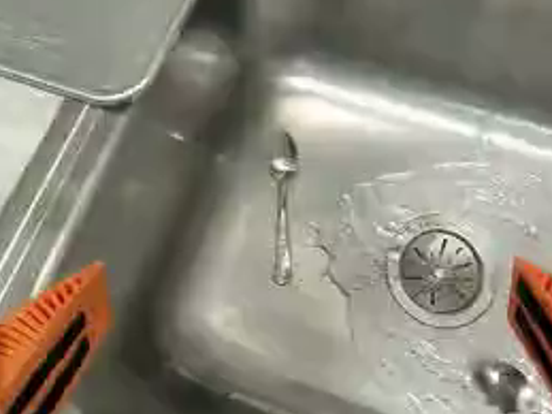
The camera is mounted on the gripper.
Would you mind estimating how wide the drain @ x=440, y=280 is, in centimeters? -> Around 8.5 cm
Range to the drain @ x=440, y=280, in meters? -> Around 0.513 m
